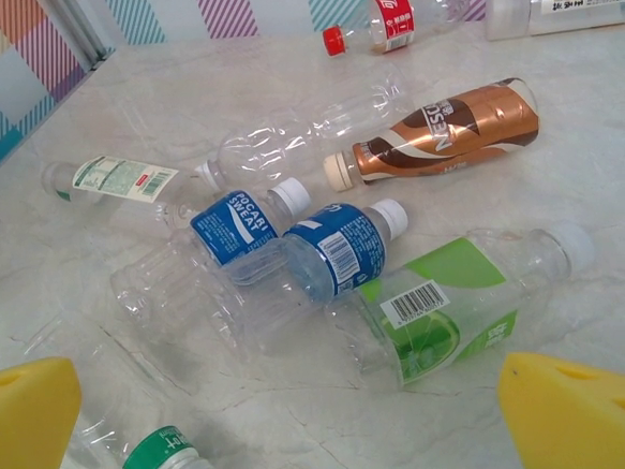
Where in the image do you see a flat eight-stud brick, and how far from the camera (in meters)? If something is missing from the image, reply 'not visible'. not visible
What is the projected distance from the fingertips to the green label at (446, 308) along the approach direction, in meters? Leave out the unit. If something is missing from the image, reply 'not visible'. 0.114
